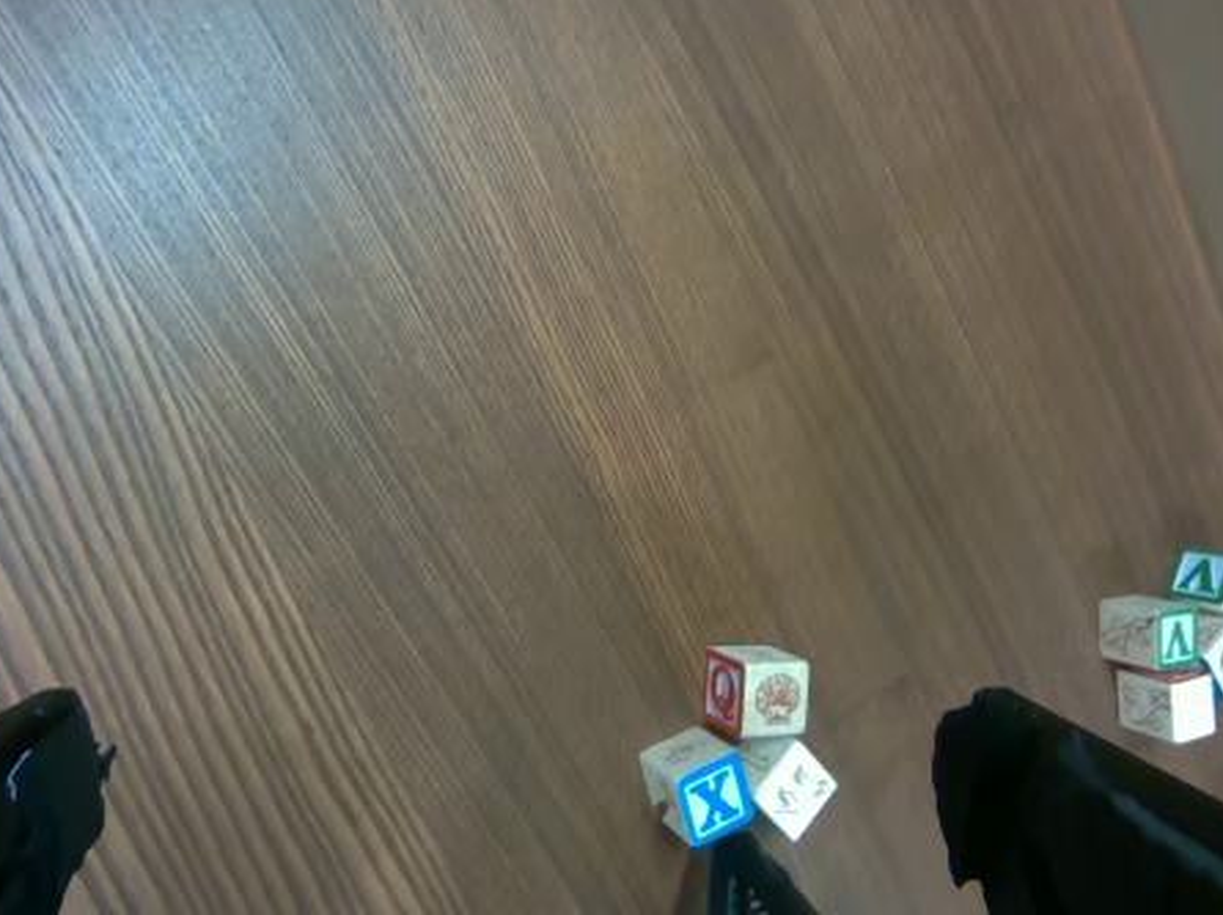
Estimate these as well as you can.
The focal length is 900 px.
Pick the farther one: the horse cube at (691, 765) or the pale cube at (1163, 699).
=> the pale cube
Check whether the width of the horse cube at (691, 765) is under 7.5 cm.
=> yes
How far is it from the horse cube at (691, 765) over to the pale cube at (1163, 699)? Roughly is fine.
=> about 27 cm
